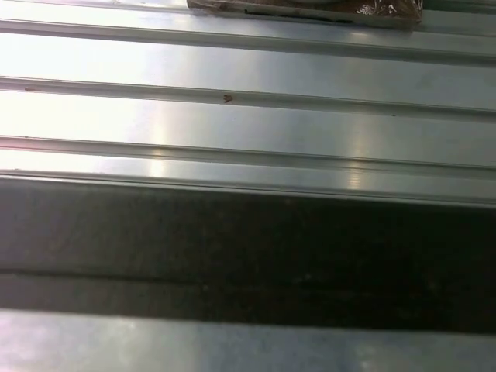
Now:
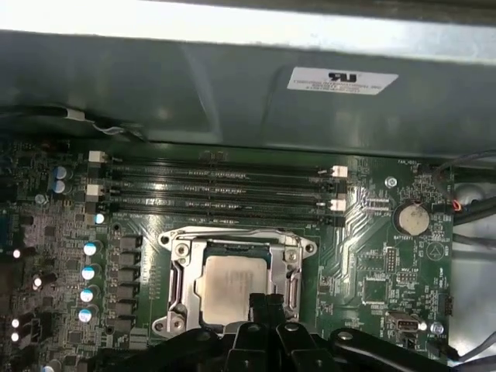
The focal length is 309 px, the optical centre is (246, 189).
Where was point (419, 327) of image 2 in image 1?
out of view
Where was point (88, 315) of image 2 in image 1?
out of view
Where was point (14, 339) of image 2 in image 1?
out of view
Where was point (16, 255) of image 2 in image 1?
out of view
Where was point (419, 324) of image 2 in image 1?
out of view
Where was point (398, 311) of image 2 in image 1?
out of view
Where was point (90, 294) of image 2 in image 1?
out of view
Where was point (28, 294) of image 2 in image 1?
out of view
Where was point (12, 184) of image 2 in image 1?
out of view
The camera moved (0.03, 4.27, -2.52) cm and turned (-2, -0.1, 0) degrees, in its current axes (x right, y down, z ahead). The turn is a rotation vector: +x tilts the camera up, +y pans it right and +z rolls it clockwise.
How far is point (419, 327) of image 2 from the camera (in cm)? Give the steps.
In image 1: out of view, so can't triangulate
Depth by eye ≈ 18.7 cm
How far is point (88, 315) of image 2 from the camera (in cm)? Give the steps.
In image 1: out of view, so can't triangulate
Depth by eye ≈ 18.8 cm
